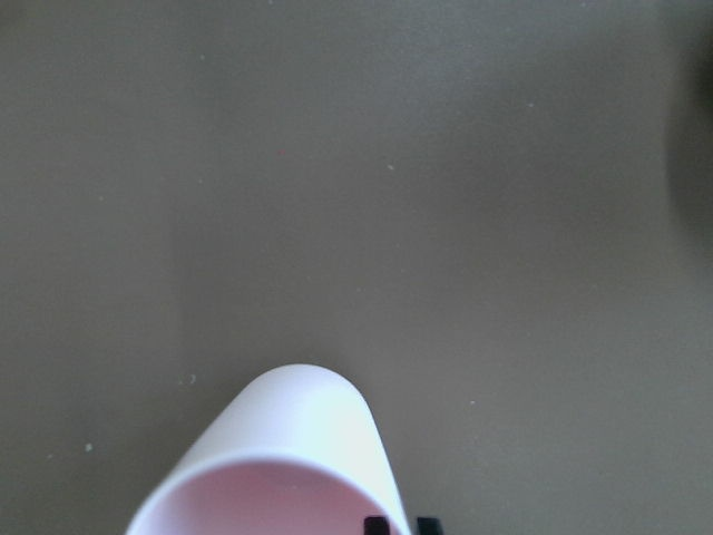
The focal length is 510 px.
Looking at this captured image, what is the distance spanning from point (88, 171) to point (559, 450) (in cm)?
22.4

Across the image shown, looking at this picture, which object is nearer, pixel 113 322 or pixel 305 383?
pixel 305 383

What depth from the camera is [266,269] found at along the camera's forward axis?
0.211 metres

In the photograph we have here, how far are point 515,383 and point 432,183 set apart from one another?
3.42 inches

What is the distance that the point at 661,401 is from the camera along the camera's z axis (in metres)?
0.203

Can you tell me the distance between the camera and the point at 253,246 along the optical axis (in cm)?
21.1

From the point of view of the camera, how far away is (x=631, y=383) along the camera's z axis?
20.3 cm

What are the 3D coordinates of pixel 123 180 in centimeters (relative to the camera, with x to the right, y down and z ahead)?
(-9.7, -3.6, 21.3)

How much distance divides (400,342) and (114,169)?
138mm

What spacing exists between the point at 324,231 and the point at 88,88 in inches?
4.50

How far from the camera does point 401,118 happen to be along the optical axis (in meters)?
0.205

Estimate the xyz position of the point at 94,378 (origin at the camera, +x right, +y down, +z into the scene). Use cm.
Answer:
(-11.2, 4.8, 21.8)

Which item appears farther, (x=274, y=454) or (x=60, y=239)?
(x=60, y=239)

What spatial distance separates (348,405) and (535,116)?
0.133 metres

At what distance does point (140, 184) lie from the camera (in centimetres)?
21.3

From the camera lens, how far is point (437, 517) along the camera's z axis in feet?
0.689

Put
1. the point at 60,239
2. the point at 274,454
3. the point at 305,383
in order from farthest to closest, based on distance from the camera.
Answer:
the point at 60,239
the point at 305,383
the point at 274,454

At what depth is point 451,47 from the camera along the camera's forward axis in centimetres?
20.2

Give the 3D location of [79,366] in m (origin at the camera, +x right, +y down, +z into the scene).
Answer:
(-0.118, 0.043, 0.218)

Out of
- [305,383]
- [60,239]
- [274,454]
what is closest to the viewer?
[274,454]

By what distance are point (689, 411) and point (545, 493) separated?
6.5cm

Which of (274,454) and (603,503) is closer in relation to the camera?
(274,454)

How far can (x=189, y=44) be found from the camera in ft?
0.685
